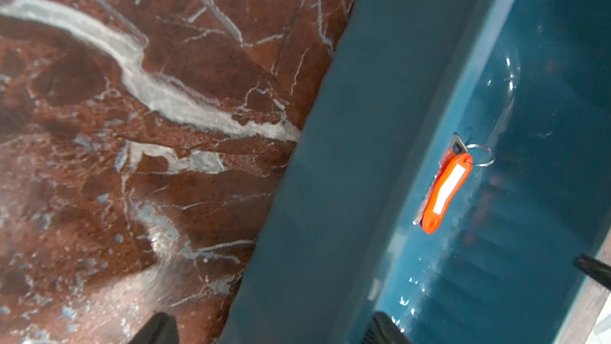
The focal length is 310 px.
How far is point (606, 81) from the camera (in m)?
0.16
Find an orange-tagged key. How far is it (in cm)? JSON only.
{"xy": [458, 169], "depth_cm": 17.8}
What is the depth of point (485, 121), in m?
0.18
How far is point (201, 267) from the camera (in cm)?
12.3
